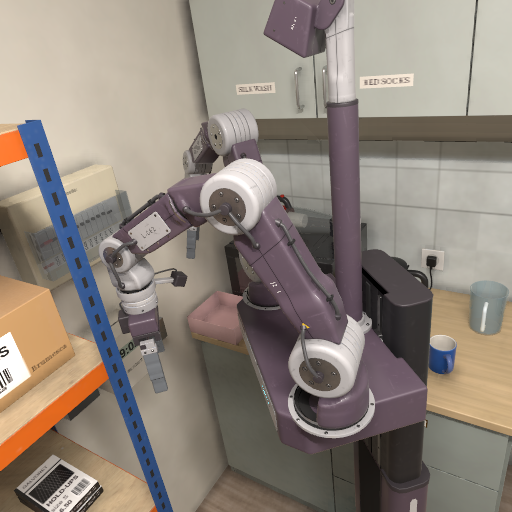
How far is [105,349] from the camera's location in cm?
81.8

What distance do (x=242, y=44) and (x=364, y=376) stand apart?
1.13 metres

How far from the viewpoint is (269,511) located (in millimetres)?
1948

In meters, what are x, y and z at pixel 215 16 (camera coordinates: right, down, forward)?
(-0.129, -0.763, 1.418)

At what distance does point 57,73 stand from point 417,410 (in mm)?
1142

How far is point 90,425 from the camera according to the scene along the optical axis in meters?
1.40

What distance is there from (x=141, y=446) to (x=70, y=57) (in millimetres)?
981

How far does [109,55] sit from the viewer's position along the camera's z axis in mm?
1266

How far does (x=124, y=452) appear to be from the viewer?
1.55 m

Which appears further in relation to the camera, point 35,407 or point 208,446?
point 208,446

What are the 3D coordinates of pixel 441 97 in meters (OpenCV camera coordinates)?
(0.494, -0.422, 1.186)

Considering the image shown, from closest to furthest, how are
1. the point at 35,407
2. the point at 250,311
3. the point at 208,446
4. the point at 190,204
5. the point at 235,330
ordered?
the point at 190,204 → the point at 35,407 → the point at 250,311 → the point at 235,330 → the point at 208,446

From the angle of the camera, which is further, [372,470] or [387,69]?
[387,69]

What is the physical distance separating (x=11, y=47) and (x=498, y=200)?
1.51 m

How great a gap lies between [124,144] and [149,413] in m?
0.96

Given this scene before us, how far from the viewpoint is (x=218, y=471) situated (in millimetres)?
2112

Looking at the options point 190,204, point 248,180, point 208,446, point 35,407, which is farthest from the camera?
point 208,446

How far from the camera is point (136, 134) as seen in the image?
1.39 meters

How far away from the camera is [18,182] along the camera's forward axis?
1.10 m

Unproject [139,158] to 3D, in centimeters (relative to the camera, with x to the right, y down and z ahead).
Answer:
(-37.1, -31.0, 141.6)

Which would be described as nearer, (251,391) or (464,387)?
(464,387)

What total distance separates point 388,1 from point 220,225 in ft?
2.96

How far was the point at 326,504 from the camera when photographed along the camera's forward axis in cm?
182.4
